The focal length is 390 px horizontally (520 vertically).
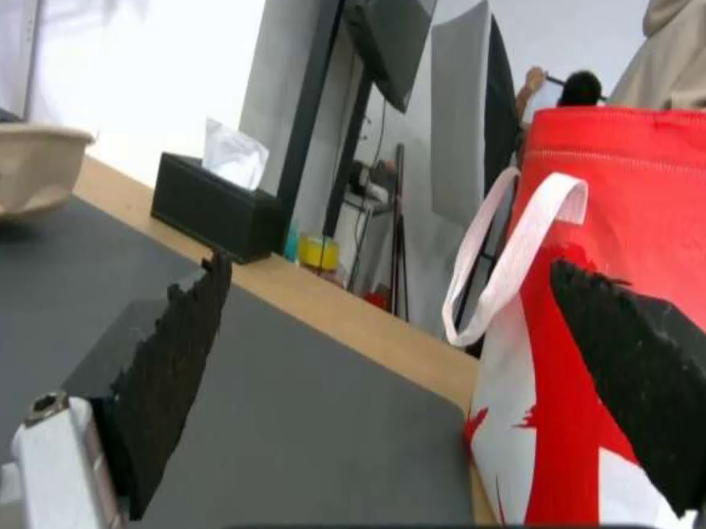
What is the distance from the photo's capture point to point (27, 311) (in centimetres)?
38.8

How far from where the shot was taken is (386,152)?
2.952 metres

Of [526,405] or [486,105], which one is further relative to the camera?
[486,105]

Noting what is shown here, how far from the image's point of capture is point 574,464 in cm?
24.7

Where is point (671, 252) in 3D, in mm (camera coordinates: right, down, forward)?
(181, -5, 217)

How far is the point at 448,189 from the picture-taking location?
78.74 inches

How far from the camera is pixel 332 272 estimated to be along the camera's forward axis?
1151 mm

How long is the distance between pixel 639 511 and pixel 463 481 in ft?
0.723

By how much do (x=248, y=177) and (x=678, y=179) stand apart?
2.195 feet

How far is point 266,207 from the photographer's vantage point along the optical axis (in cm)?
75.0

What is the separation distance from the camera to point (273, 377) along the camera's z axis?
451mm

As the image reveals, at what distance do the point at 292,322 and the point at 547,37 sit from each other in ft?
8.953

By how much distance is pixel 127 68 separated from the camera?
3.000 feet

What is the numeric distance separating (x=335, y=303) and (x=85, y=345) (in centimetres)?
42.3

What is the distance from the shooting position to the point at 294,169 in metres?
0.995

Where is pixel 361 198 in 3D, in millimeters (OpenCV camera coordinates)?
(41, -262, 2087)

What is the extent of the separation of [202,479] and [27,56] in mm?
1035

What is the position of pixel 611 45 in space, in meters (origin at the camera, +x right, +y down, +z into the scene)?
(1.687, -1.075, 2.517)

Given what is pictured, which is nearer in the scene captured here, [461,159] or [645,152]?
[645,152]

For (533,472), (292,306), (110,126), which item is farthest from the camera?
(110,126)

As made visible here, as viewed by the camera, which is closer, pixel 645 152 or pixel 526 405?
pixel 645 152

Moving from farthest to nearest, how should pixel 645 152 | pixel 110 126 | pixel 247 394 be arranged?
pixel 110 126, pixel 247 394, pixel 645 152

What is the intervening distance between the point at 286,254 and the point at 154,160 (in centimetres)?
39.4
